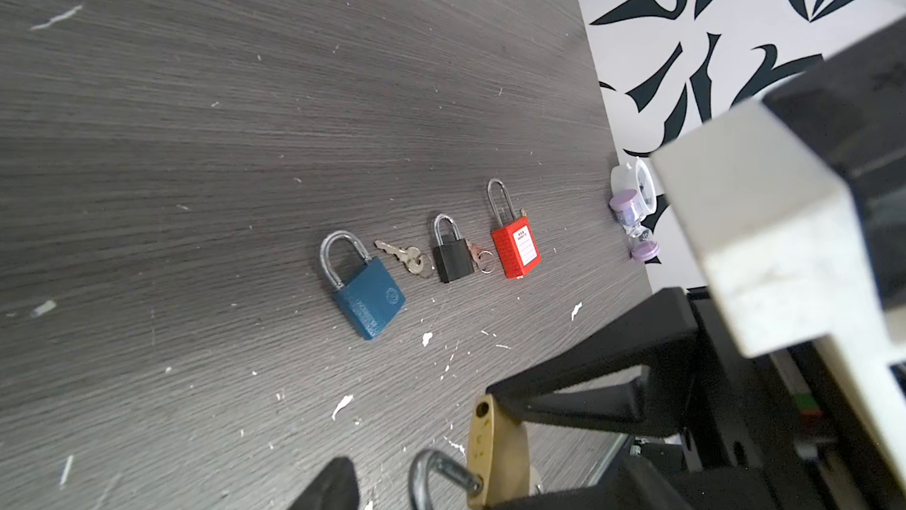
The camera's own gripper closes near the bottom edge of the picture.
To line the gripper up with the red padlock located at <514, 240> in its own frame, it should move 1.3 inches to the right and 2.8 inches down.
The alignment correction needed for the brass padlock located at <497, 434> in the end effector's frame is 0.3 inches to the right and 1.1 inches down.
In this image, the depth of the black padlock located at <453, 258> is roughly 12.5 inches.
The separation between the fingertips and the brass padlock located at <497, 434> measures 1.9 inches.
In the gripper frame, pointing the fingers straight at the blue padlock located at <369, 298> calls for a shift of 2.6 inches to the left and 1.9 inches down.
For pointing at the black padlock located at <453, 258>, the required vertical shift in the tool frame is down.
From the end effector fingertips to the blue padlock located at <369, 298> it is 6.7 inches.
